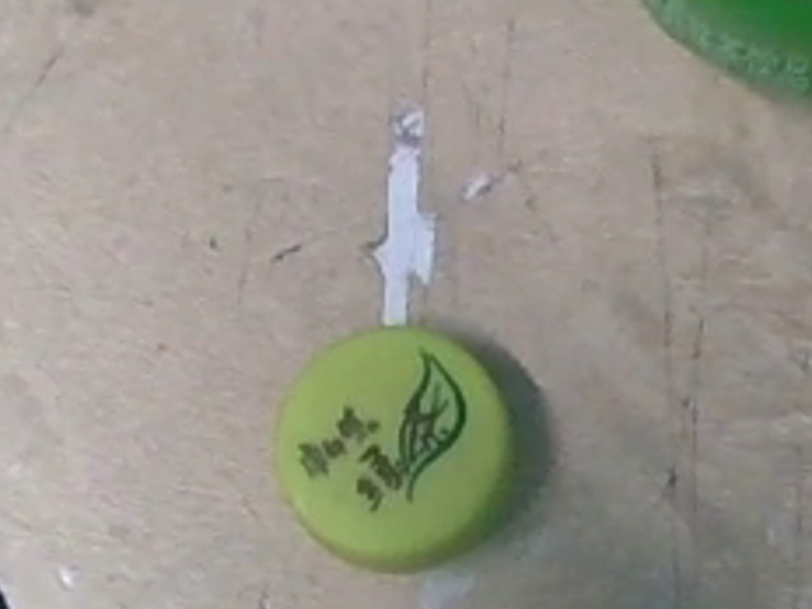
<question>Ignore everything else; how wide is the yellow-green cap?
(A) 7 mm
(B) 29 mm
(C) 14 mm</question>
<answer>(B) 29 mm</answer>
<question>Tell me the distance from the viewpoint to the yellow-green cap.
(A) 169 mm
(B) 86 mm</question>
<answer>(A) 169 mm</answer>
